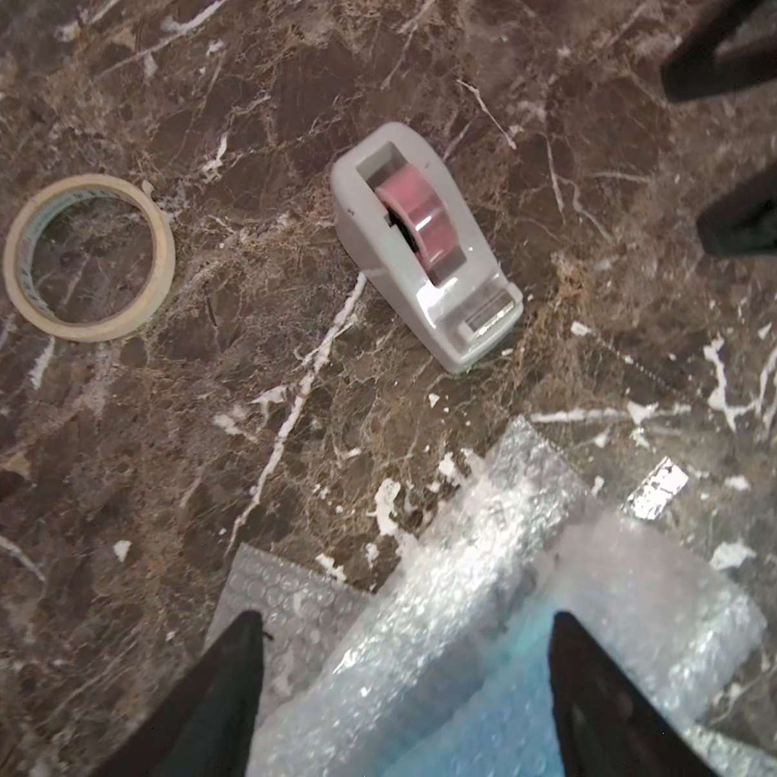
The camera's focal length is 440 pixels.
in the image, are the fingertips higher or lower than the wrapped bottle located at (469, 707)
higher

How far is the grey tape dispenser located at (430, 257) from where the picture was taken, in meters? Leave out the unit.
0.211

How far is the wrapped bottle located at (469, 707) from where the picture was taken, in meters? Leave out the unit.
0.234

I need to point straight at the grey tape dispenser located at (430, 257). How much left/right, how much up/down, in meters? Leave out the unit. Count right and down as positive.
(0.012, -0.046)

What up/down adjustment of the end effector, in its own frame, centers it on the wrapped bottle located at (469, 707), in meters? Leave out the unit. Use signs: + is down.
0.161

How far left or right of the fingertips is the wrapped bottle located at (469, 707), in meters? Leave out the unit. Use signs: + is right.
0.035

